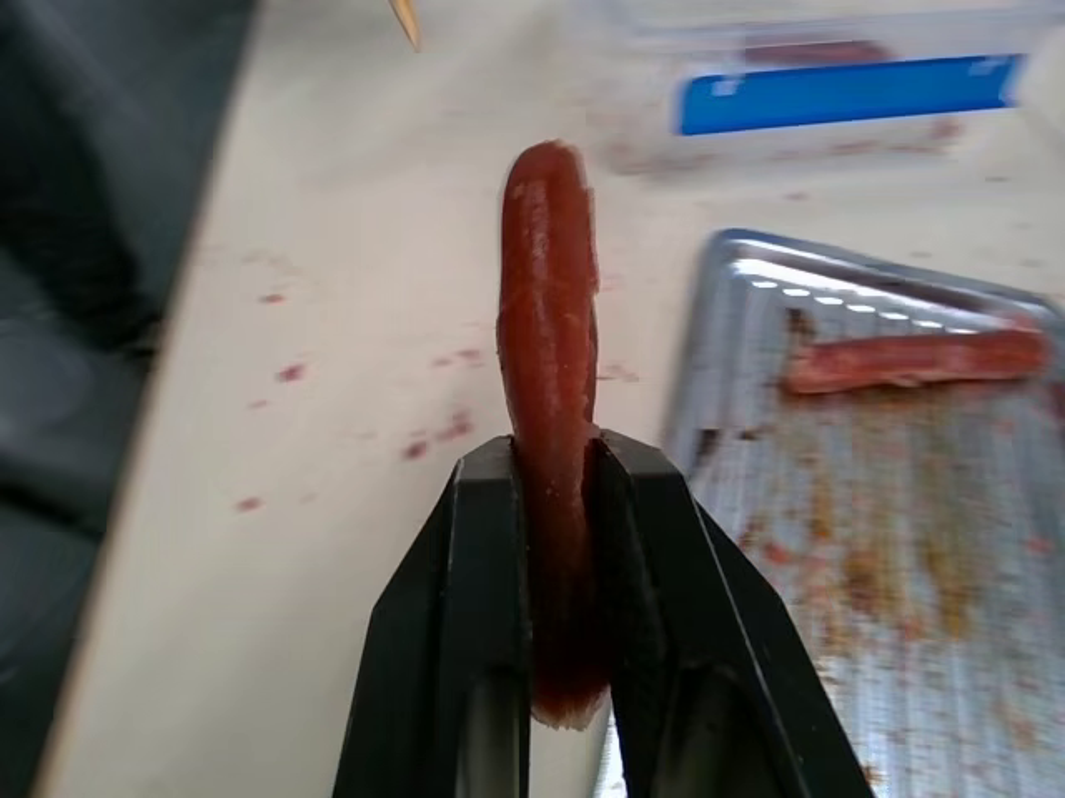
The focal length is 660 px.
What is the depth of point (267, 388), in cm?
22.1
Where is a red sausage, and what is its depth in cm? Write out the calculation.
Pixel: (549, 316)
Edge pixels: (541, 143), (560, 725)
Size in pixels = √((560 - 541)² + (725 - 143)²) = 582 px
Physical size ≈ 8.2 cm
Depth = focal length × physical size / size in pixels = 660 × 8.2 / 582 = 9.3 cm
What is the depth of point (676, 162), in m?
0.296
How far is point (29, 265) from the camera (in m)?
0.870
